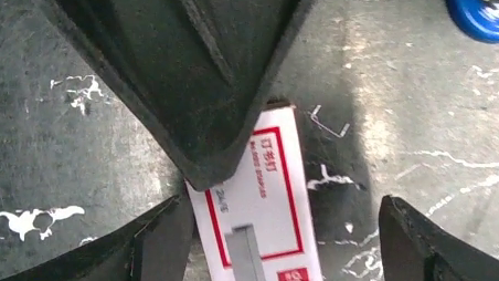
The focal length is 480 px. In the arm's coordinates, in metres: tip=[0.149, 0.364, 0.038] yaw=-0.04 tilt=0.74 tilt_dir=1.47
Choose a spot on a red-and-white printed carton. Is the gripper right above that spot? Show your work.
Red-and-white printed carton: pixel (253, 210)
Where the gripper would land: (282, 201)
Gap right in the picture ~ -0.009 m
Gap up in the picture ~ -0.002 m
Picture right, in the arm's axes = (cos(yaw), sin(yaw)) = (cos(-0.04), sin(-0.04)) = (0.999, -0.040)
Picture up, in the arm's axes = (-sin(yaw), cos(yaw)) = (0.040, 0.999)
Move = gap right * picture right + gap up * picture up = -0.009 * (0.999, -0.040) + (-0.002) * (0.040, 0.999) = (-0.009, -0.002) m
New position = tip + move = (0.149, 0.364) + (-0.009, -0.002) = (0.140, 0.362) m
Distance to move = sqrt((-0.009)**2 + (-0.002)**2) = 0.009 m
Lined up (within 0.02 m)? 0.009 < 0.02, so yes
